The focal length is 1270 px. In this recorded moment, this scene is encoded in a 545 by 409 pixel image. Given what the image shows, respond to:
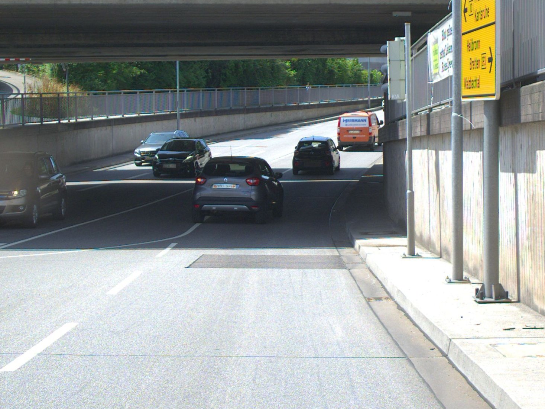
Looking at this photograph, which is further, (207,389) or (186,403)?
(207,389)

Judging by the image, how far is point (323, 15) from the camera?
104 ft

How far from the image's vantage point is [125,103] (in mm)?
62186

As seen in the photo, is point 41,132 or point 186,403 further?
point 41,132

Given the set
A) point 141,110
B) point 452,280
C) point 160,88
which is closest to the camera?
point 452,280

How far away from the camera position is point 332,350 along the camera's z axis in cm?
1115

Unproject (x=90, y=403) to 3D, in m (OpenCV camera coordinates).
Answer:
(-1.23, 1.33, 8.60)

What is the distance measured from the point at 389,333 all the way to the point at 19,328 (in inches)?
141

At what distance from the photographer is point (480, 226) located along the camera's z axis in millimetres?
16199

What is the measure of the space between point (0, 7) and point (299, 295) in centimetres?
1425

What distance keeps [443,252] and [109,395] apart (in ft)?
39.3

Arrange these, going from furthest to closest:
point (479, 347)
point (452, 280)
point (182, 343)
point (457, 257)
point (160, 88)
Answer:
point (160, 88) → point (457, 257) → point (452, 280) → point (182, 343) → point (479, 347)

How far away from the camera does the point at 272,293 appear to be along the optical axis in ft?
52.7

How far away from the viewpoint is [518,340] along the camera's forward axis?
10655 mm

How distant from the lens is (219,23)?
1388 inches

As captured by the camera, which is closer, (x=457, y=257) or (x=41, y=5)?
(x=457, y=257)

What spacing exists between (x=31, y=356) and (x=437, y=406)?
3840 mm

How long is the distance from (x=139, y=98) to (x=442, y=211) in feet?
149

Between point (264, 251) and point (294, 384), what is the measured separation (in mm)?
13410

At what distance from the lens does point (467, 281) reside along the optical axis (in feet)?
49.9

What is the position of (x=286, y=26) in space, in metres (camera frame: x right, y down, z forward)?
(0.42, -5.13, 36.95)

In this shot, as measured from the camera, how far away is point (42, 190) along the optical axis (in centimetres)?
2823

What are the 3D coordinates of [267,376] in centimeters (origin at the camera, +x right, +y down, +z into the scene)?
(-4, 129, 966)
